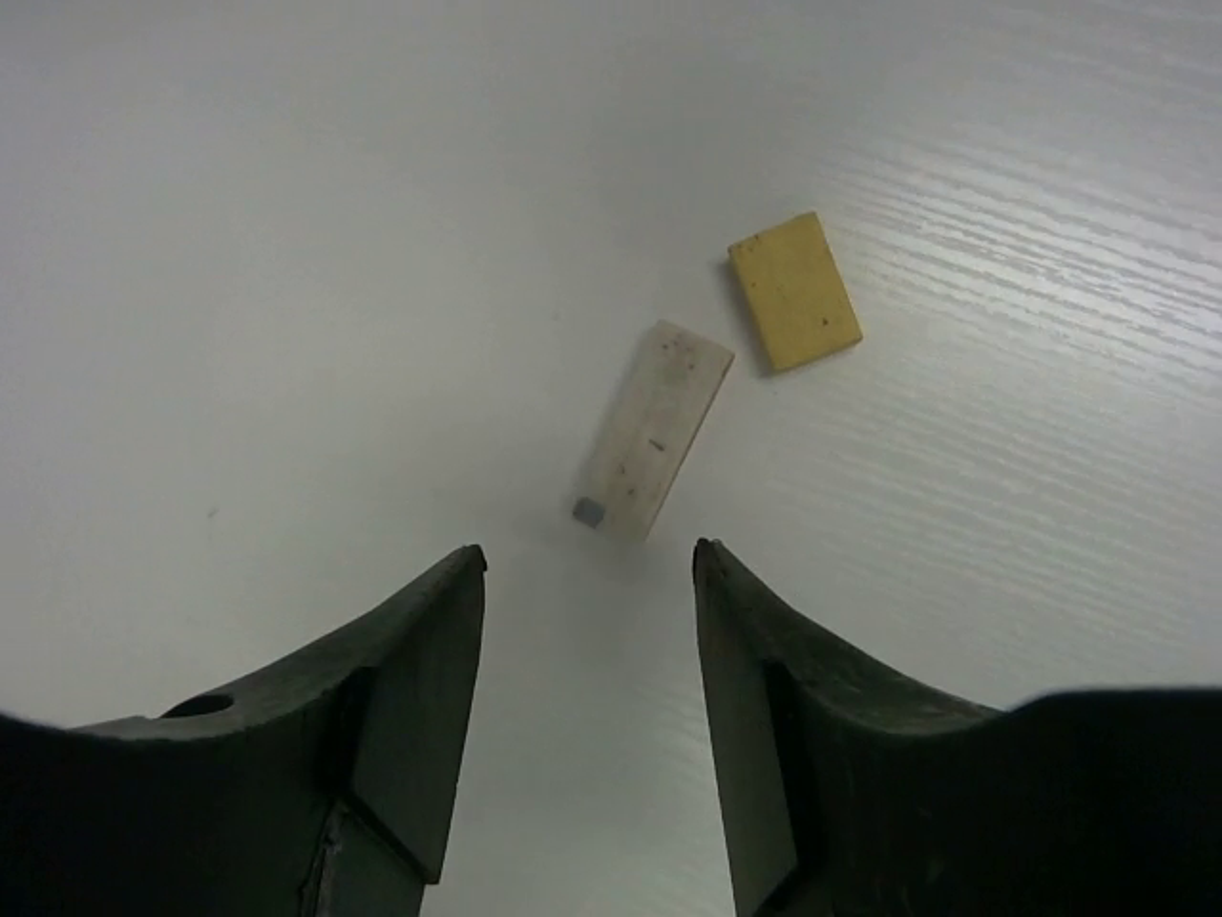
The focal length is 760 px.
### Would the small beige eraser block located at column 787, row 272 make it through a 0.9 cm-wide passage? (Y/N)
N.

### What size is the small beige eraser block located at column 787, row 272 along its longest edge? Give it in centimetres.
3.2 cm.

